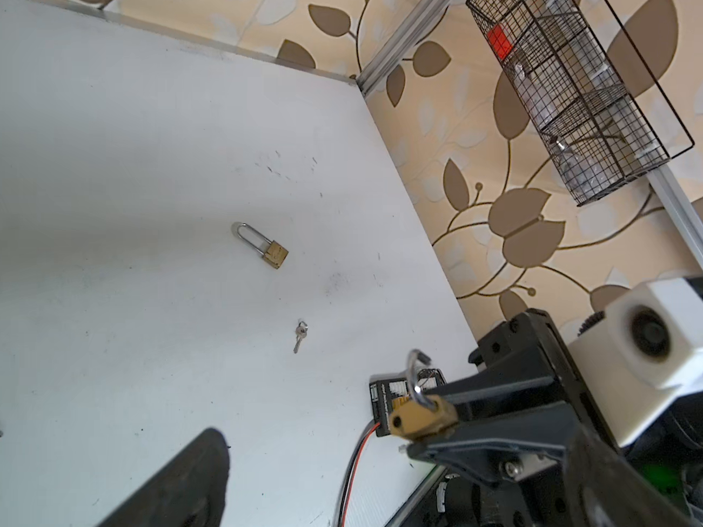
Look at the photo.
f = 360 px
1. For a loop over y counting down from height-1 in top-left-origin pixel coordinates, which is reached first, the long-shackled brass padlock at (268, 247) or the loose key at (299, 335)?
The loose key.
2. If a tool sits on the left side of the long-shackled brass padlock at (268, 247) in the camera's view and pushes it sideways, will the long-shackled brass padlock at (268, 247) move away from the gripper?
No.
